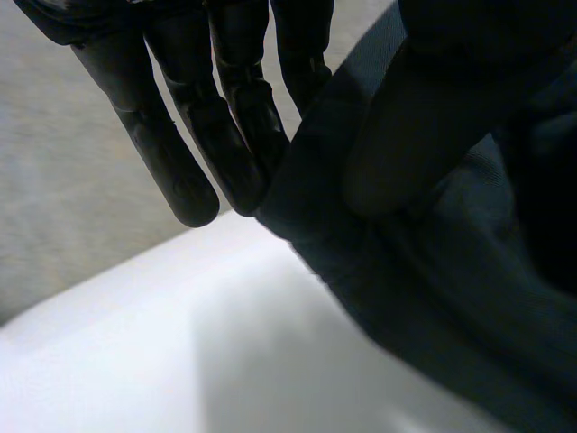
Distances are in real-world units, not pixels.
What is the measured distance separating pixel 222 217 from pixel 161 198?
0.090 meters

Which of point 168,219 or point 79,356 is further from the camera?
point 168,219

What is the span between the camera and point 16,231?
0.463 meters

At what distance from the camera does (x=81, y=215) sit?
0.481 m

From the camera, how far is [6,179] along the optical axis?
446 mm

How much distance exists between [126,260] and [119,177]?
12.0 cm

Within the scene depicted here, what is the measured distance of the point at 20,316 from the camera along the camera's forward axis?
1.572 ft

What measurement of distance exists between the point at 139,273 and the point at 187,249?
6.9 cm

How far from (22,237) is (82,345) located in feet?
0.659

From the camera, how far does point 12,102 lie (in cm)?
42.7

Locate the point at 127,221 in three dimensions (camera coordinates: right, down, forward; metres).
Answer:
(-0.230, 0.003, 0.501)

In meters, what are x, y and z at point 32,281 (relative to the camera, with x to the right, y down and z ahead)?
(-0.355, 0.086, 0.483)

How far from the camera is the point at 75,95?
0.444 meters

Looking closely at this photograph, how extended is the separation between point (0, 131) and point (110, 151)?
123mm

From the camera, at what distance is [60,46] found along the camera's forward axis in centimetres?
42.8

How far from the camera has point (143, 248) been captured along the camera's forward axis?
0.514m

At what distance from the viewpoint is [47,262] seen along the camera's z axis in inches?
19.04

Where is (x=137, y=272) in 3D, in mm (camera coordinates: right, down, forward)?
(-201, 71, 467)

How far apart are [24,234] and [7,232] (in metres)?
0.019

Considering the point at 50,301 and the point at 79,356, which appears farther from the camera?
the point at 50,301
